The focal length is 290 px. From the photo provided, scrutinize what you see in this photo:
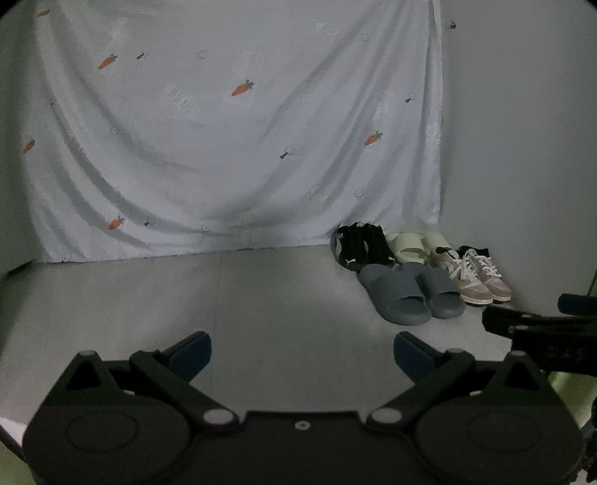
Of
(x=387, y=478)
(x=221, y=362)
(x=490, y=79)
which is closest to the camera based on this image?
(x=387, y=478)

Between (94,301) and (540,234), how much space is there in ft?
3.998

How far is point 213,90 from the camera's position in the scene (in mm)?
743

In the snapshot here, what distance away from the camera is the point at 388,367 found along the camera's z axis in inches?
18.40

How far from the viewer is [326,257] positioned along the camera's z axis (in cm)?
91.9

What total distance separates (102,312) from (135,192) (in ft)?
1.285

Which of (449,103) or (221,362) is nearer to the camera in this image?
(221,362)

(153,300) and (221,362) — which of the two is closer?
(221,362)

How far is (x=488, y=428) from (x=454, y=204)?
99.2 cm

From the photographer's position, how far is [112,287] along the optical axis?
28.43 inches

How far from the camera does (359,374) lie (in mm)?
459

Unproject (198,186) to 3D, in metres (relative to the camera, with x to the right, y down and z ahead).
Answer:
(-0.313, -0.175, 0.844)

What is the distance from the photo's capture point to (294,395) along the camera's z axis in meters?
0.419

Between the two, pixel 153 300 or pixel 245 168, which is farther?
pixel 245 168

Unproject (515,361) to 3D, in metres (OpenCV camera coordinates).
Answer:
(0.073, 0.039, 0.069)

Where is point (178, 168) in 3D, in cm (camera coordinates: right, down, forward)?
(-36.9, -23.0, 80.7)

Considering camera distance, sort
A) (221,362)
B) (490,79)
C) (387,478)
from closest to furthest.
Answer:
1. (387,478)
2. (221,362)
3. (490,79)

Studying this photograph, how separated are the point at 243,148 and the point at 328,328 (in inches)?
22.73

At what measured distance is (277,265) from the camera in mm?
870

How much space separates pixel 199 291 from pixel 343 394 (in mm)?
469

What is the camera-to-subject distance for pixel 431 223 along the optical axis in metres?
0.977

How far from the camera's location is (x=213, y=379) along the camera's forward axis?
445 mm

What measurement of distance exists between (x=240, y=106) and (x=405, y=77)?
0.570 m
